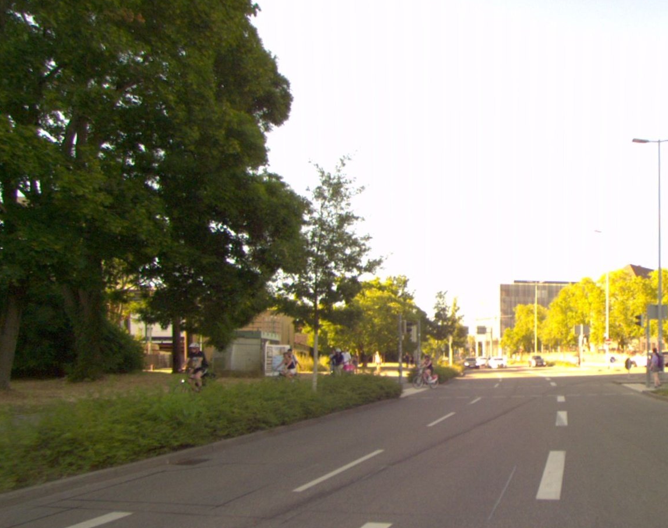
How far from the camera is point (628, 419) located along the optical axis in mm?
11402

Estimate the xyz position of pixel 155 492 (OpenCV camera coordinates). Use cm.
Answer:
(-230, 307, 748)

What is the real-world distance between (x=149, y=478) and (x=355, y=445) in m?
3.56

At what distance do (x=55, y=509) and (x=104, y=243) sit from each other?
12.5m

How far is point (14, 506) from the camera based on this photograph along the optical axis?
688cm

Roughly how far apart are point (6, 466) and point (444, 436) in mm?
7041

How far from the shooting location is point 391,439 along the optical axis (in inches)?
416

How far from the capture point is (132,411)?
9.96 metres

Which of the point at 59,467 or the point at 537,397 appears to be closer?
the point at 59,467

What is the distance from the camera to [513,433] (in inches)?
417

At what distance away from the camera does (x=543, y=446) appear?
8918 mm

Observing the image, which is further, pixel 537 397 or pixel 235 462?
pixel 537 397

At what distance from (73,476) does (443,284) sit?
91.2 feet

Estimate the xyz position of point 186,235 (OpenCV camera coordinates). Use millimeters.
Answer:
(-4593, -771, 20043)

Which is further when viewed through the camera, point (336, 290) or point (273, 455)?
point (336, 290)

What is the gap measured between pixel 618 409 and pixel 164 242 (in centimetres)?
1417

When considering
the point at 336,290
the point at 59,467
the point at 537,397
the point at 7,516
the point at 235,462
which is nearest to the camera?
the point at 7,516

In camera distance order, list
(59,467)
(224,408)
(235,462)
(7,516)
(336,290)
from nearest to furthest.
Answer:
(7,516) < (59,467) < (235,462) < (224,408) < (336,290)

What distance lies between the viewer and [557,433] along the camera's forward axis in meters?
10.2

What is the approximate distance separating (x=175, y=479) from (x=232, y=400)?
9.99ft

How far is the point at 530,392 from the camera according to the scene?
70.0 feet

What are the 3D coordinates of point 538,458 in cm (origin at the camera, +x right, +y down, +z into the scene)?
(330, 311, 779)

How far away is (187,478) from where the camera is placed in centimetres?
824
